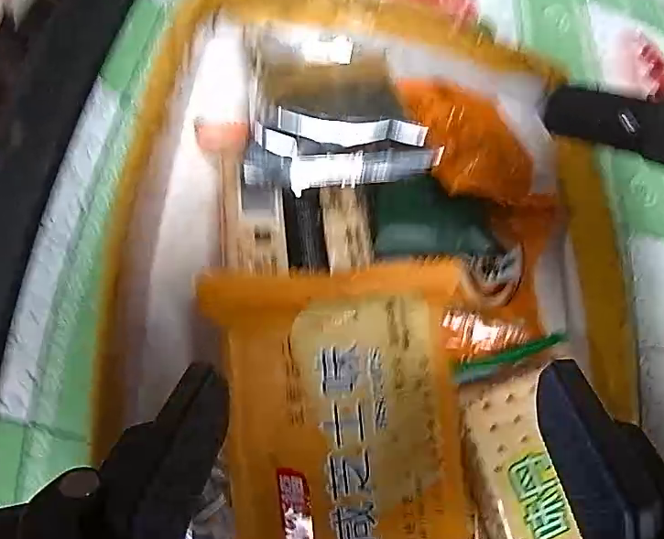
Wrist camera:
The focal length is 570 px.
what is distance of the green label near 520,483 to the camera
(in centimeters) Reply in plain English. About 17.1 cm.
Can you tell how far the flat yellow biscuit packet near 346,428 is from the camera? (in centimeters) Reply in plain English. Depth: 15.8 cm.
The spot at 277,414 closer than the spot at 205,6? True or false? true
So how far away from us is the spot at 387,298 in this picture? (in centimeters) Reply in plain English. About 17.0 cm from the camera.
